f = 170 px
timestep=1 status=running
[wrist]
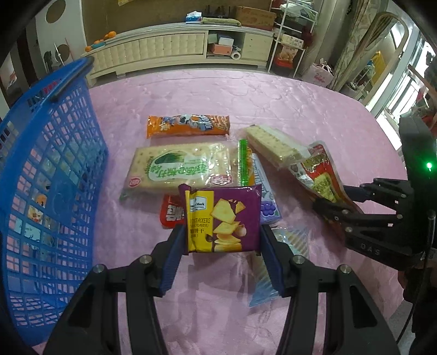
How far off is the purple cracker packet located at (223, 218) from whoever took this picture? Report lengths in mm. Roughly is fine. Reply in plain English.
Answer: The purple cracker packet located at (223, 218) sits about 120 millimetres away.
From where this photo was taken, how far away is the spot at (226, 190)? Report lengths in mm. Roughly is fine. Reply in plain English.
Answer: 125 millimetres or so.
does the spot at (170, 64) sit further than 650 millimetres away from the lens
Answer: yes
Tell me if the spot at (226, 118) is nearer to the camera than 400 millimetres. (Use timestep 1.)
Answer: yes
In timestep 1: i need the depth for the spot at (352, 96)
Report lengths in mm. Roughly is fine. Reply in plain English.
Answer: It's 1364 millimetres away.
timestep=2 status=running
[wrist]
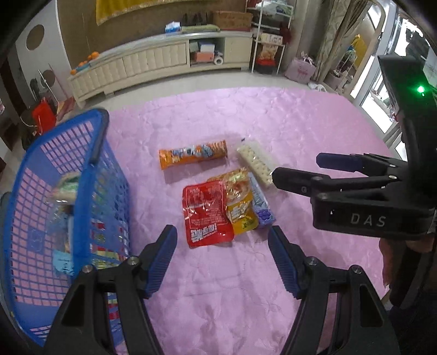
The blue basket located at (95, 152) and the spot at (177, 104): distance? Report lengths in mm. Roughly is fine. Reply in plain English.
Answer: Around 277 millimetres, point to point.
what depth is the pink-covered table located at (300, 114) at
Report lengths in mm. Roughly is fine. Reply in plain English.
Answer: It's about 352 millimetres away.
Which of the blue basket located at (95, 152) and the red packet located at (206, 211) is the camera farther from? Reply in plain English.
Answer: Farther: the red packet
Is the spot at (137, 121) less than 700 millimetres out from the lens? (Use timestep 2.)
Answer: yes
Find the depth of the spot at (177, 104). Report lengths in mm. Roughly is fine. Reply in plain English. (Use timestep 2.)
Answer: Roughly 343 millimetres.
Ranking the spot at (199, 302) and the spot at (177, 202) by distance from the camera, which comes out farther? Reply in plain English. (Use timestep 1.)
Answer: The spot at (177, 202) is more distant.
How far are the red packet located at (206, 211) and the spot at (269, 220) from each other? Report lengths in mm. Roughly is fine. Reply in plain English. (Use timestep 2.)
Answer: ~82 millimetres
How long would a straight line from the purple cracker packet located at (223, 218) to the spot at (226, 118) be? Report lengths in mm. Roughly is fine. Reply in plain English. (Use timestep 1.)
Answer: Just about 144 millimetres.
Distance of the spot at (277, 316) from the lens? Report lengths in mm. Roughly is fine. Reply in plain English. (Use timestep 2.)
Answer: Its depth is about 154 millimetres.
